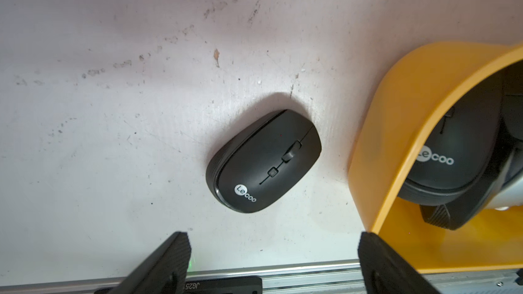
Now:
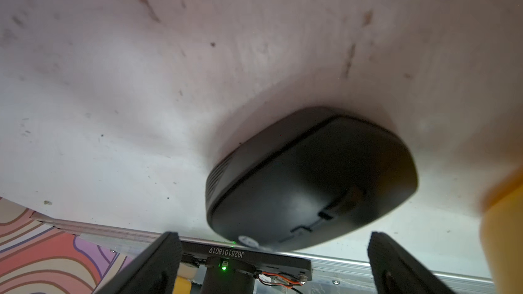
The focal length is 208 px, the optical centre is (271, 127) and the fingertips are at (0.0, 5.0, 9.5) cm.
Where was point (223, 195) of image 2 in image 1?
[231, 155]
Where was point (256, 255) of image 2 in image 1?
[211, 282]
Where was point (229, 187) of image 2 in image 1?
[237, 148]
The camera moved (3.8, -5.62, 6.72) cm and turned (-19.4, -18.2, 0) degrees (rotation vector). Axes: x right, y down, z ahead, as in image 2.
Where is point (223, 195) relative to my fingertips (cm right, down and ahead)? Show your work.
Match in image 1: (231, 155)
Lens distortion: small
With the camera's turn undone = (231, 155) rotated by (19.4, 18.2, 0) degrees = (298, 83)
Parallax in y = 83 - 195 = -112 px
Pixels from centre = 83 - 127 = -44 px
Depth = (focal length × move down - pixels from centre × move ahead) / parallax = (208 × (-5.62) - (-44) × 6.72) / (-112) = (-1168.96 - (-295.68)) / (-112) = -873.28 / (-112) = 7.8 cm
Right of the camera = (x - centre x) × depth / focal length = (223 - 271) × 7.8 / 208 = -1.8 cm
Down from the camera = (y - centre y) × depth / focal length = (195 - 127) × 7.8 / 208 = 2.5 cm
From the fingertips = (right, down, depth) - fingertips = (-1.8, 2.5, 7.8) - (0.0, 5.0, 9.5) = (-1.8, -2.5, -1.7) cm
Is that point where the fingertips would close? no
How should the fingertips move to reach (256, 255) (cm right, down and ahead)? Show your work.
Match in image 1: (211, 282)
Lens distortion: small
With the camera's turn undone = (211, 282) rotated by (19.4, 18.2, 0) degrees = (283, 188)
Parallax in y = 188 - 255 = -67 px
Pixels from centre = 188 - 127 = 61 px
Depth = (focal length × move down - pixels from centre × move ahead) / parallax = (208 × (-5.62) - 61 × 6.72) / (-67) = (-1168.96 - 409.92) / (-67) = -1578.88 / (-67) = 23.6 cm
Right of the camera ≈ -1.8 cm
Down from the camera ≈ 13.7 cm
From the fingertips = (right, down, depth) - fingertips = (-1.8, 13.7, 23.6) - (0.0, 5.0, 9.5) = (-1.8, 8.7, 14.1) cm
Is that point where the fingertips would close? no
